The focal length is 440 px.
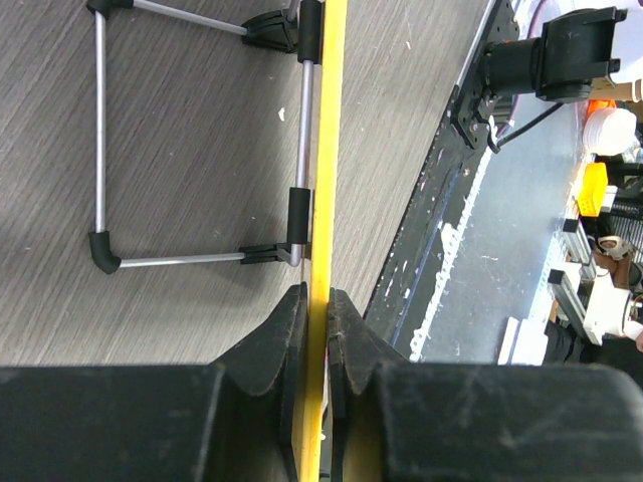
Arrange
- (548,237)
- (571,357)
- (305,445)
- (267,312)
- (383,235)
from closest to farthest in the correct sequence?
(305,445) → (267,312) → (383,235) → (548,237) → (571,357)

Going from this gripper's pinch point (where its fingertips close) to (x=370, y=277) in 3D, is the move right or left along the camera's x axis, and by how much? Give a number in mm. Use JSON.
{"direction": "right", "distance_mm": 52}

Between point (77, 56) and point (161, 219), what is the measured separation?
0.100 metres

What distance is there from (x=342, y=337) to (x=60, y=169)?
207 mm

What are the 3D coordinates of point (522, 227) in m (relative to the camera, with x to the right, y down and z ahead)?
(0.336, -0.023, 0.720)

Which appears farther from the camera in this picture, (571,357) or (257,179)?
(571,357)

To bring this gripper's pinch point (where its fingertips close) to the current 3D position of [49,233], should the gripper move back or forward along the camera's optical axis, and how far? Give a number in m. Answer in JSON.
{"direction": "forward", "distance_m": 0.083}

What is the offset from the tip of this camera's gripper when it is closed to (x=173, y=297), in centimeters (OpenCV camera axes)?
(-9.6, 1.9, 13.9)

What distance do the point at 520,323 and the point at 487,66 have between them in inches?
17.70

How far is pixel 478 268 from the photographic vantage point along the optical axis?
2.024 ft

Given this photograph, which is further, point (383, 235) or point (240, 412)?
point (383, 235)

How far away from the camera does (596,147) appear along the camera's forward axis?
914 mm

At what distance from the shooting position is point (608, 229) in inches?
136.39

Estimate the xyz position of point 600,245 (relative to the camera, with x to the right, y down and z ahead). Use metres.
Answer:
(1.857, 0.030, 2.868)

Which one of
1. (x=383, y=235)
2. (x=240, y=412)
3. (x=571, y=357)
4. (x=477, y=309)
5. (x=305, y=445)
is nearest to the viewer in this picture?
(x=240, y=412)

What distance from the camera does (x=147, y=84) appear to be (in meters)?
0.258

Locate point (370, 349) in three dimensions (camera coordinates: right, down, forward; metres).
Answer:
(0.010, 0.023, 0.091)

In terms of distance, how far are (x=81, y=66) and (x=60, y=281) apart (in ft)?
0.386

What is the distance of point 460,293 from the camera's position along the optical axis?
58.9cm

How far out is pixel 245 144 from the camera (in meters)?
0.314

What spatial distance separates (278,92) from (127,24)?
11.4 centimetres

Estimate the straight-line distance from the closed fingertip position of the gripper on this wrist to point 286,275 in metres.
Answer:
0.209

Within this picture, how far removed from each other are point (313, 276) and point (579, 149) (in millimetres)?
960

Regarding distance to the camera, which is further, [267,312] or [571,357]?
[571,357]

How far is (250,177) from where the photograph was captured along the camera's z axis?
0.320 meters

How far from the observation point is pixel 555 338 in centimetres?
96.4

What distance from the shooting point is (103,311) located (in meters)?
0.258
